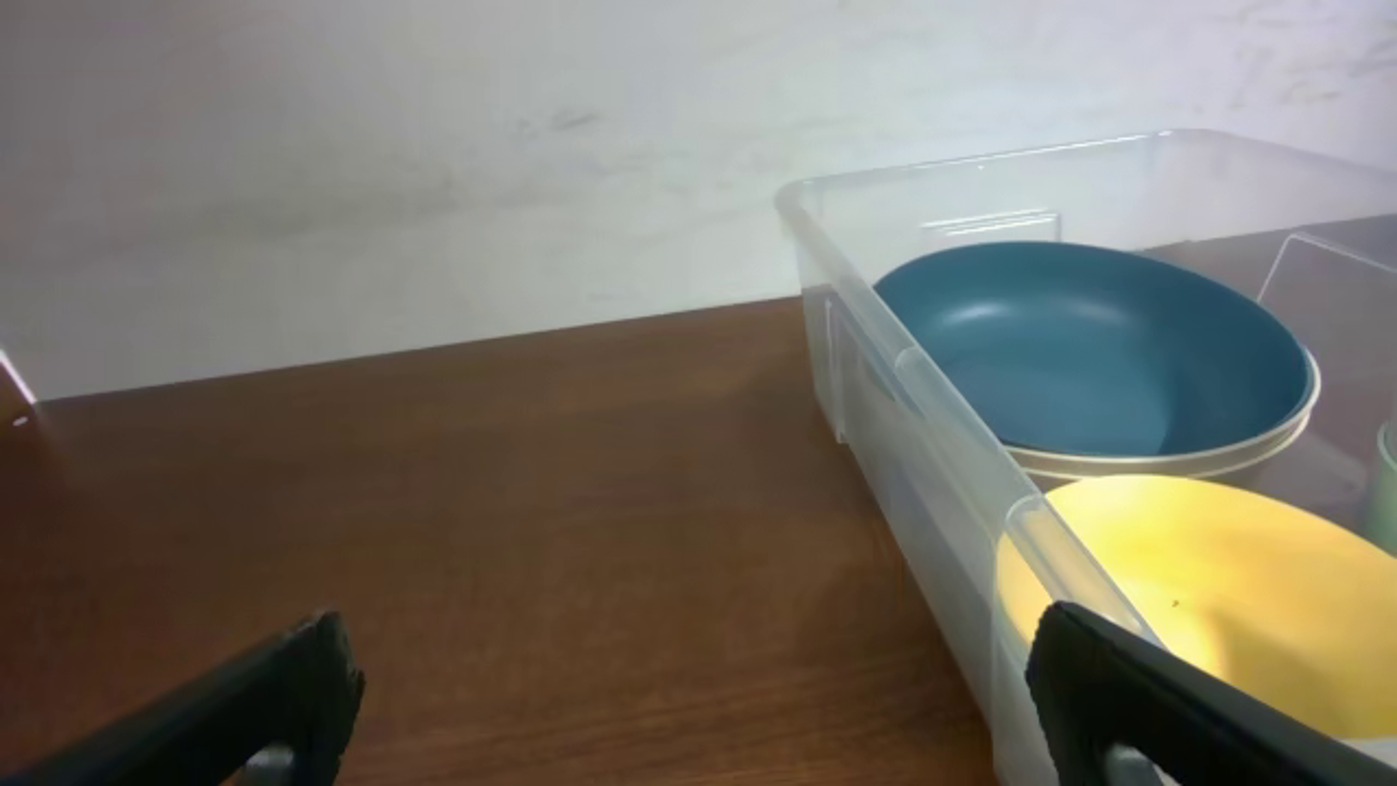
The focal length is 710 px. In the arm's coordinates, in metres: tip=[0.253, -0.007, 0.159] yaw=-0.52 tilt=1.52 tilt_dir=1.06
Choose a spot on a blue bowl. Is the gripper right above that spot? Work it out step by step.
Blue bowl: pixel (1107, 356)
Spot straight below the gripper: below the picture
Offset right in the picture ≈ 0.223 m
Offset up in the picture ≈ 0.301 m
Picture right, in the arm's axes = (cos(yaw), sin(yaw)) = (cos(-0.52), sin(-0.52)) = (0.868, -0.497)
Picture up, in the arm's axes = (-sin(yaw), cos(yaw)) = (0.497, 0.868)
Move = offset right × picture right + offset up × picture up = 0.223 × (0.868, -0.497) + 0.301 × (0.497, 0.868) = (0.343, 0.150) m
Target = tip + move = (0.253, -0.007) + (0.343, 0.150) = (0.596, 0.143) m
Length of the move = √(0.343² + 0.150²) = 0.374 m
Lined up (within 0.02 m)? 0.374 ≥ 0.02, so no
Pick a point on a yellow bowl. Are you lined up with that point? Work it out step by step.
Yellow bowl: pixel (1258, 588)
Spot straight below the gripper: below the picture
Offset right in the picture ≈ 0.185 m
Offset up in the picture ≈ 0.117 m
Picture right, in the arm's axes = (cos(yaw), sin(yaw)) = (cos(-0.52), sin(-0.52)) = (0.868, -0.497)
Picture up, in the arm's axes = (-sin(yaw), cos(yaw)) = (0.497, 0.868)
Move = offset right × picture right + offset up × picture up = 0.185 × (0.868, -0.497) + 0.117 × (0.497, 0.868) = (0.219, 0.010) m
Target = tip + move = (0.253, -0.007) + (0.219, 0.010) = (0.472, 0.003) m
Length of the move = √(0.219² + 0.010²) = 0.219 m
Lined up (within 0.02 m)? 0.219 ≥ 0.02, so no
